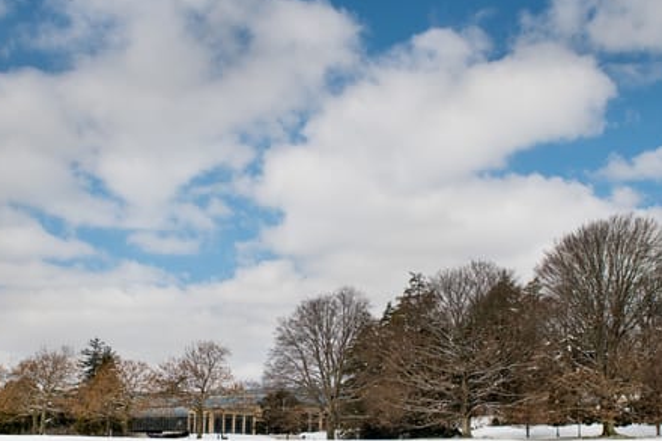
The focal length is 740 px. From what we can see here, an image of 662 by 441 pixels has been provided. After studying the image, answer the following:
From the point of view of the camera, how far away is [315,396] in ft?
177

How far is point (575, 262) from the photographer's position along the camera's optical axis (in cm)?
4277

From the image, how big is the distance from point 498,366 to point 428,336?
4967mm

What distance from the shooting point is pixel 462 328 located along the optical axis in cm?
4320

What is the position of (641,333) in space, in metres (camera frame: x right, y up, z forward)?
(17.45, -6.48, 41.82)

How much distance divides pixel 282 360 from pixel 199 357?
9185 mm

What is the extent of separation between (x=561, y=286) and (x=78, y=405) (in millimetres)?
39731

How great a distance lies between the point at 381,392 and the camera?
44.2 meters

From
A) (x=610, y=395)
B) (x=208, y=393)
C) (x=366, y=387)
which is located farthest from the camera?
(x=208, y=393)

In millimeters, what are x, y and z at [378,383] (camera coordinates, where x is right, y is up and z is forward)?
(3012, -10459, 46346)

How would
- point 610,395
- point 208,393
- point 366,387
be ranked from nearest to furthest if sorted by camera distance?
1. point 610,395
2. point 366,387
3. point 208,393

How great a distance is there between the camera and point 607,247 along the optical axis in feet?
140

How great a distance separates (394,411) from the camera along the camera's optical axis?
43.8 m

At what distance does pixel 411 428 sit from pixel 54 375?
101ft

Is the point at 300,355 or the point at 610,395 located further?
the point at 300,355

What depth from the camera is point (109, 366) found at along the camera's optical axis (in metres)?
63.3

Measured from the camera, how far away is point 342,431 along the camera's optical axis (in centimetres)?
5371

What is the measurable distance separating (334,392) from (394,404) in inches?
429

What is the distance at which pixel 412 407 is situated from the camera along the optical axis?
4253 centimetres

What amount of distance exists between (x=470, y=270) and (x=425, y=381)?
793cm

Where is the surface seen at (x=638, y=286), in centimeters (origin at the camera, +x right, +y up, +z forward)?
(1728, -387, 4212)

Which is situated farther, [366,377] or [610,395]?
[366,377]
